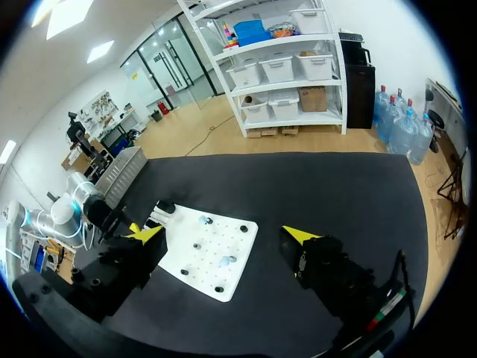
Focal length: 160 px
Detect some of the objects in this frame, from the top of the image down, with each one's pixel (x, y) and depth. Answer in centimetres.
- white storage bin: [277, 67]; 107.6 cm
- white storage bin: [317, 67]; 89.5 cm
- white storage bin: [247, 74]; 124.1 cm
- white metal shelf: [299, 81]; 108.9 cm
- cardboard box: [312, 99]; 130.4 cm
- white storage bin: [284, 104]; 133.5 cm
- red fire extinguisher: [162, 107]; 404.3 cm
- white storage bin: [261, 112]; 152.0 cm
- black trash can: [156, 115]; 392.9 cm
- white metal shelf: [331, 116]; 127.9 cm
- gray plastic crate: [119, 176]; 53.4 cm
- white pegboard: [208, 252]; 27.2 cm

